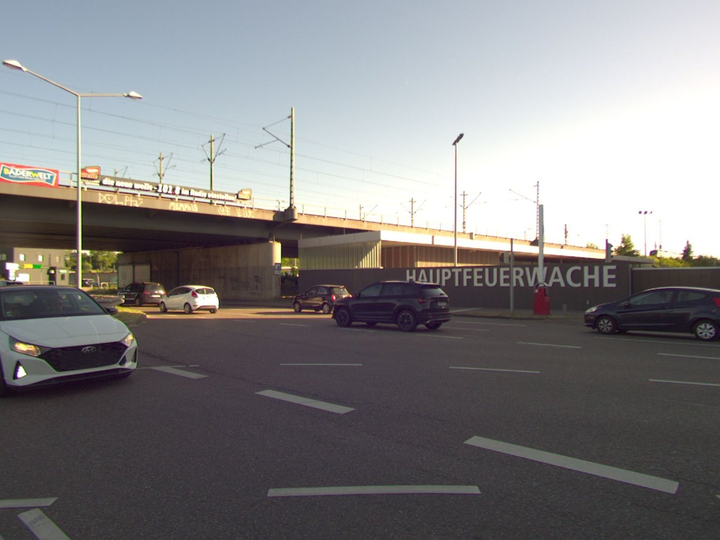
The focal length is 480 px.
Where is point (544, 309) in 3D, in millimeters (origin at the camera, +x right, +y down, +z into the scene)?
(8184, 1701, 21499)

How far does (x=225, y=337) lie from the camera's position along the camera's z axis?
13.0 meters

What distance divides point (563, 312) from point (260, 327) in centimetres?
1549

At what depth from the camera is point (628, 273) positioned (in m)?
23.2

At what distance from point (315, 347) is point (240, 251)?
31959 millimetres

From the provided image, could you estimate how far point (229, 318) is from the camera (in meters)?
22.4

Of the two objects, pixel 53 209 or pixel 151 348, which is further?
pixel 53 209

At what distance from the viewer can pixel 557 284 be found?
25235mm

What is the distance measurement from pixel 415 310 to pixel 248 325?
6684 mm

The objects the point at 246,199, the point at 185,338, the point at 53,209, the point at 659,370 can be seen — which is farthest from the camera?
the point at 246,199

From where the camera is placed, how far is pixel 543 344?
39.2ft

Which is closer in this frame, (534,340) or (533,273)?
(534,340)

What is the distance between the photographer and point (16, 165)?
85.1 feet

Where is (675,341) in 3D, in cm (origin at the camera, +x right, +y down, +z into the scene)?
(856, 188, 1335)

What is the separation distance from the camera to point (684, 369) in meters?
8.16

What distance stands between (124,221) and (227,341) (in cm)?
2406

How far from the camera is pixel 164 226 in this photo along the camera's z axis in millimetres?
33683

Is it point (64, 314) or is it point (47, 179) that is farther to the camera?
point (47, 179)

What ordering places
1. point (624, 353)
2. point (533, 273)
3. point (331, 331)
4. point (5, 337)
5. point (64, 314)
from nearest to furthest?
point (5, 337)
point (64, 314)
point (624, 353)
point (331, 331)
point (533, 273)

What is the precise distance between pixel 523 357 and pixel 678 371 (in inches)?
99.1

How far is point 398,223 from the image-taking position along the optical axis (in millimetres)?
48356

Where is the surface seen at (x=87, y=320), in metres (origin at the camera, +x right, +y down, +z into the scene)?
(-4.37, 0.78, 7.42)

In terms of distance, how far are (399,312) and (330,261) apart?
69.1 feet
